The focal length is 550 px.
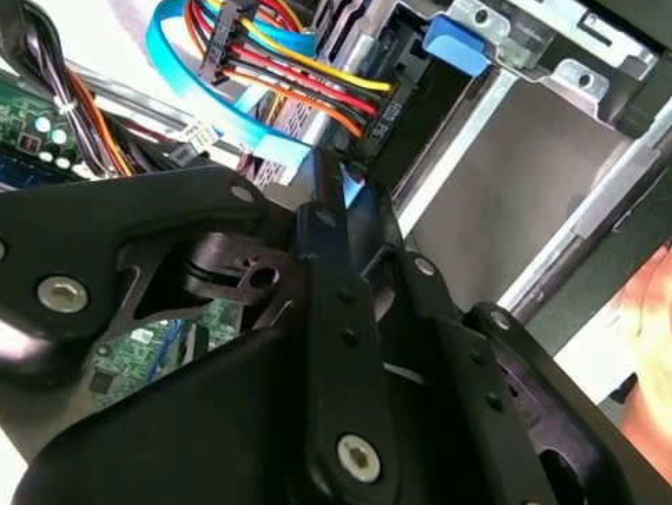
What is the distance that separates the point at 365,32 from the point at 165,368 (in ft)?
0.838

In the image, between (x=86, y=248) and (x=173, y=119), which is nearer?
(x=86, y=248)

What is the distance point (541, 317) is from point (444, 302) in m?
0.077

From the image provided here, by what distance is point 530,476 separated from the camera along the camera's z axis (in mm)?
75

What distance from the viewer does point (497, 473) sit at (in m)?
0.073

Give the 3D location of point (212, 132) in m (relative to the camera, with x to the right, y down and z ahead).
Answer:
(-0.059, -0.058, 0.257)

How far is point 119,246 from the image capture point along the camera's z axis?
7.9cm

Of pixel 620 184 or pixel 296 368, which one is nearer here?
pixel 296 368

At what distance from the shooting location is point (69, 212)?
3.12 inches

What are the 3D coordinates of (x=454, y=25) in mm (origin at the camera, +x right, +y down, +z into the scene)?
(31, -59, 142)

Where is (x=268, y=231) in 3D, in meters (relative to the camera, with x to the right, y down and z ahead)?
(-0.014, -0.004, 0.112)

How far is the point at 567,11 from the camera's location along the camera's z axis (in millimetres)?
130

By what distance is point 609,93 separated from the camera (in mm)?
153

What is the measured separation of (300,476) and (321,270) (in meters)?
0.039

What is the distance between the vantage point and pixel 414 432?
0.084 metres

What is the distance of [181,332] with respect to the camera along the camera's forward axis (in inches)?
13.51

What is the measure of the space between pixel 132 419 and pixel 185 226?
0.124 feet

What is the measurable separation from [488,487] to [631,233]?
11.9 centimetres

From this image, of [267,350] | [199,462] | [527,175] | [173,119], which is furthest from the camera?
[173,119]

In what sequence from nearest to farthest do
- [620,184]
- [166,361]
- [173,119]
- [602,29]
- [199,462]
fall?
[199,462] → [602,29] → [620,184] → [173,119] → [166,361]

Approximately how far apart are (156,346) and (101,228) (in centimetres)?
31.6

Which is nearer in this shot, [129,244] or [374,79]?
[129,244]

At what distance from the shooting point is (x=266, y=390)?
0.078 metres
